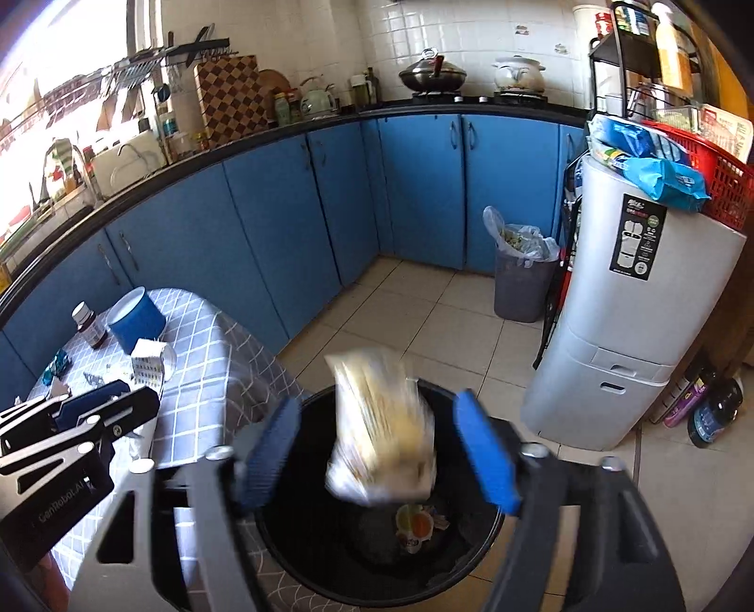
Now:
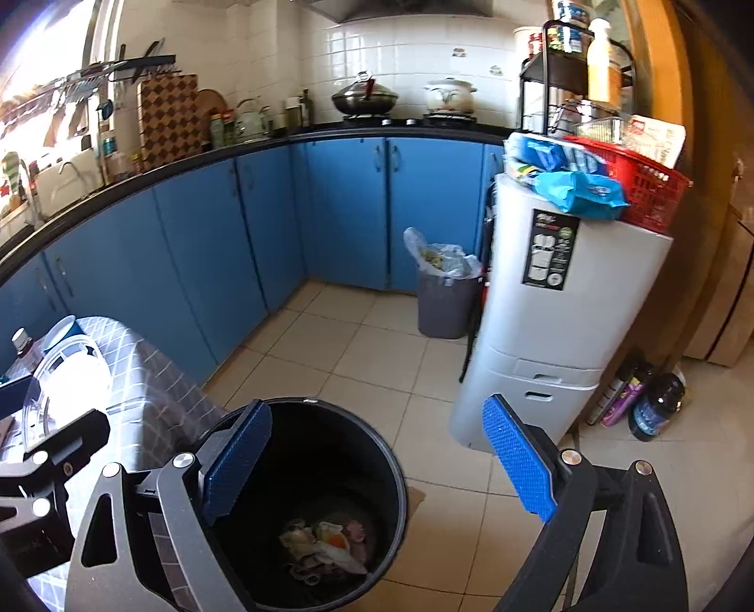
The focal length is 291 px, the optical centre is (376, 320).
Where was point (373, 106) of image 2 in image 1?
[442, 83]
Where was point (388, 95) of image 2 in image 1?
[456, 72]
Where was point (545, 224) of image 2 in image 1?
[634, 210]
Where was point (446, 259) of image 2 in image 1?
[524, 240]
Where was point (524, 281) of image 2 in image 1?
[612, 268]
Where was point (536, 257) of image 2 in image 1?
[625, 244]
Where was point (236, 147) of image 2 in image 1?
[306, 123]
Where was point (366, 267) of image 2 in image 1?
[442, 245]
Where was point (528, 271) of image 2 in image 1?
[617, 258]
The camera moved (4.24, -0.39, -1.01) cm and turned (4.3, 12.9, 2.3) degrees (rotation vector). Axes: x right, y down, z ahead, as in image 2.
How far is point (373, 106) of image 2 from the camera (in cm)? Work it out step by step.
Same point in image 1: (442, 83)
Lens distortion: too large to triangulate
Depth ≈ 108.1 cm
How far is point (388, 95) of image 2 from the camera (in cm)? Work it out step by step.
Same point in image 1: (456, 72)
Lens distortion: too large to triangulate
Depth ≈ 105.4 cm
